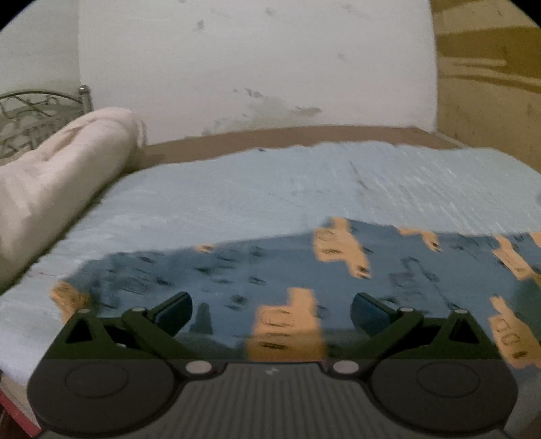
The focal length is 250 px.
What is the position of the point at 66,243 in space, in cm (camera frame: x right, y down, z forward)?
(-36.2, 1.7, 32.9)

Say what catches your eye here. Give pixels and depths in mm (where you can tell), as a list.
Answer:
- light blue sheet (271, 189): 400 mm
- metal bedhead (34, 111)
- rolled cream blanket (57, 176)
- white wall (257, 68): 1171 mm

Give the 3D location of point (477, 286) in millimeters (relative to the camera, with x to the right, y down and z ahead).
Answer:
(178, 46, 161)

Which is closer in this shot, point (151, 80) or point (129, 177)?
point (129, 177)

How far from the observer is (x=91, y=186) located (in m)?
0.472

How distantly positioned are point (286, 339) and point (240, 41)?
1.483m

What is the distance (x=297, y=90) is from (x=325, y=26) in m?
0.437

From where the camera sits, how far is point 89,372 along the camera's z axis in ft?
0.152

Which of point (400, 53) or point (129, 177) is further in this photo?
point (400, 53)

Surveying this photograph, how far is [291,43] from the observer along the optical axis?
1076 millimetres

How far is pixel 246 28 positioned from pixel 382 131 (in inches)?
36.97

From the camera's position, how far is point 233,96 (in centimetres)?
126.9

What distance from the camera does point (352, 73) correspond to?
1138 mm

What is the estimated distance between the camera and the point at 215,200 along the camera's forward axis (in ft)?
1.280

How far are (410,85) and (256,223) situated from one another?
1438mm

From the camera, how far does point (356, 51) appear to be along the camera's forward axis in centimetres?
106.2

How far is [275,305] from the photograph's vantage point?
0.179 metres

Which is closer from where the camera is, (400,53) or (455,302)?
(455,302)
